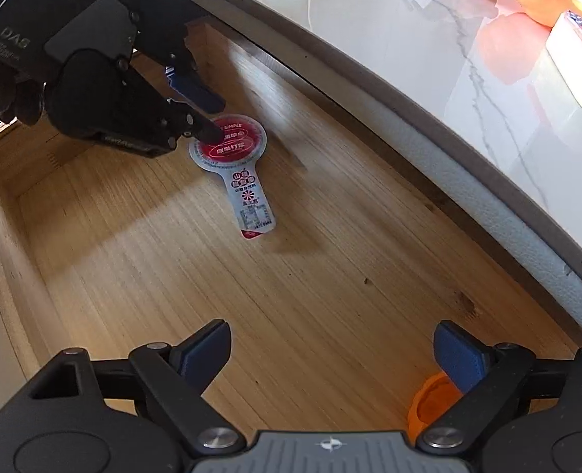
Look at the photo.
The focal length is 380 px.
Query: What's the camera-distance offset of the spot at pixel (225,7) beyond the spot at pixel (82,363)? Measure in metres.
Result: roughly 0.070 m
